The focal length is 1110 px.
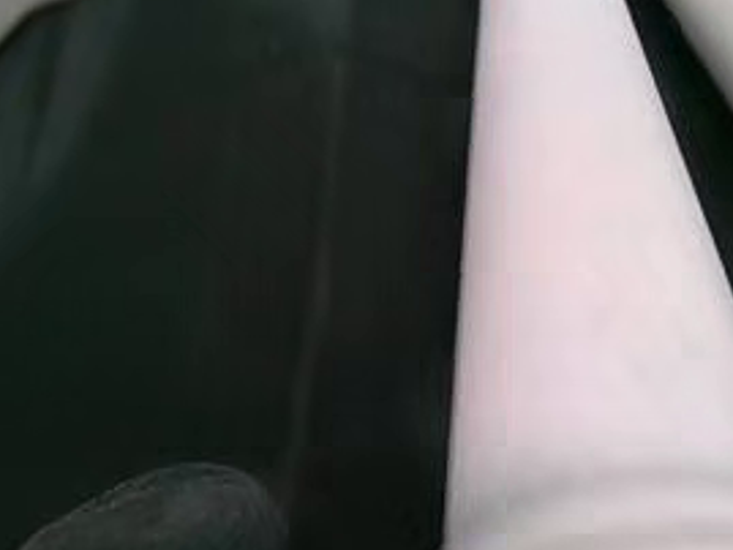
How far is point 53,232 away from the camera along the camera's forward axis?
0.221 m

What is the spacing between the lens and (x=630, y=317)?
0.114 meters

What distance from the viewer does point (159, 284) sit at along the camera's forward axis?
7.90 inches

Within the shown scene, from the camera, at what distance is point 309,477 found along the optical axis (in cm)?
15.2

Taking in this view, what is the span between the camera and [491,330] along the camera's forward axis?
12.1 cm

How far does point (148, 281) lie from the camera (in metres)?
0.201

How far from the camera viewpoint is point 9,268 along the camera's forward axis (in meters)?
0.211

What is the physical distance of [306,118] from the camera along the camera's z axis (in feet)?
0.844

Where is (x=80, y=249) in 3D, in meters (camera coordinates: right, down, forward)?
(-0.052, -0.004, 0.214)

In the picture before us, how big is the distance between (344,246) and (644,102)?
0.063m

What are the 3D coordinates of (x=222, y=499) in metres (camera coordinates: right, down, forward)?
(-0.011, 0.018, 0.088)

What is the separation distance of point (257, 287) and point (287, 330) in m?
0.016

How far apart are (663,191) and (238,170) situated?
0.114 metres

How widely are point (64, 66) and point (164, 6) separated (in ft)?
0.145

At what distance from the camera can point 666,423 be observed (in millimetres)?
97

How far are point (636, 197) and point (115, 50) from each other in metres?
0.197

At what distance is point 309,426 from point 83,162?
0.358 ft

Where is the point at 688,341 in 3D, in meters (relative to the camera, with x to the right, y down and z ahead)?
(0.033, 0.007, 0.111)
